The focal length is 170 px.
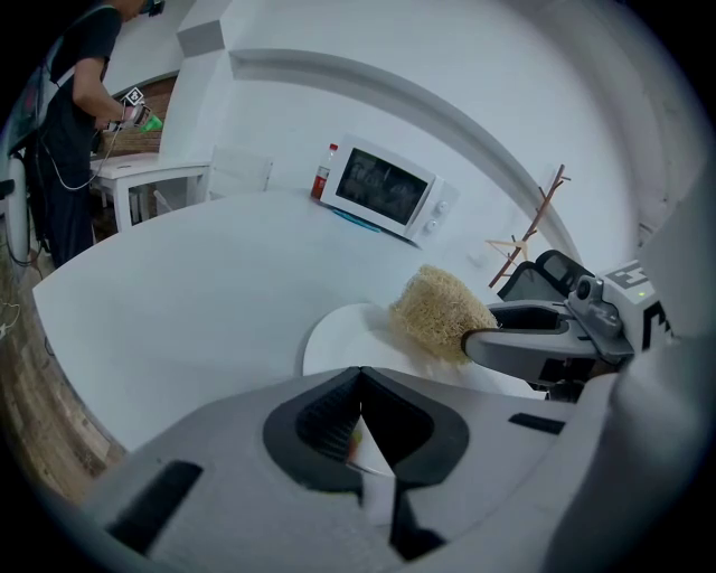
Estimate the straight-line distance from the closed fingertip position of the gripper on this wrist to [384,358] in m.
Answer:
0.03

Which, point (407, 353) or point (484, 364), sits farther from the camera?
point (407, 353)

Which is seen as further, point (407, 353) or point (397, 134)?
point (397, 134)

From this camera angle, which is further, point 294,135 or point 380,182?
point 294,135

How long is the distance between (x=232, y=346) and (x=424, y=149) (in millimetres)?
1147

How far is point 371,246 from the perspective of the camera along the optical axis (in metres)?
0.39

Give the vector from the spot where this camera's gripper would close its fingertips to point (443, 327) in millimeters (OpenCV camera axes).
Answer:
(59, -21, 12)

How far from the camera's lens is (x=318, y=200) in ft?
2.00

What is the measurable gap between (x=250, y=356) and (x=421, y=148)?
44.91 inches

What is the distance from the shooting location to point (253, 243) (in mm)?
202

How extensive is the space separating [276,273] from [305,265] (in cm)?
4.5

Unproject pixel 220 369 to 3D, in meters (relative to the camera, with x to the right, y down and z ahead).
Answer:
(-0.084, 0.051, 0.080)

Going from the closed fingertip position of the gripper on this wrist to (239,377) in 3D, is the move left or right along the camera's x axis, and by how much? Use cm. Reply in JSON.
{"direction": "left", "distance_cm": 8.0}

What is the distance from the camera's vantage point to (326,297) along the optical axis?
0.18 meters

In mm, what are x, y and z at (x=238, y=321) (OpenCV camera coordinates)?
(-90, 27, 111)

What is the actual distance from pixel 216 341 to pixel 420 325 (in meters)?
0.15

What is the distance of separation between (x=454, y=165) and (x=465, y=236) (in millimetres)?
471

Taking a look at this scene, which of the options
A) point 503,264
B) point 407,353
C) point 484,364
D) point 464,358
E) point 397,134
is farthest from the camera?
point 503,264

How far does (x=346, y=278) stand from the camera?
227 millimetres

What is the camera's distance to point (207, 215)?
8.28 inches

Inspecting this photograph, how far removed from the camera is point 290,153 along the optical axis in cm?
79.4

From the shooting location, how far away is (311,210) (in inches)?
17.72

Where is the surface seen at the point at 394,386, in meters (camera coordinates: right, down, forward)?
(0.020, 0.056, 0.085)

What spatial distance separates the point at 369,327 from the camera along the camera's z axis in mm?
157

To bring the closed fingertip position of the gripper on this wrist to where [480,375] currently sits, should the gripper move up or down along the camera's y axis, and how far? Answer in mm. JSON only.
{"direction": "down", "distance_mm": 56}

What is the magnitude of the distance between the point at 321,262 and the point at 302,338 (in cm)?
13.2

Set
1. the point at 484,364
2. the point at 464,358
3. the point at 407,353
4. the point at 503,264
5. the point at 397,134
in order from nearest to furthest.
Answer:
the point at 484,364 < the point at 464,358 < the point at 407,353 < the point at 397,134 < the point at 503,264
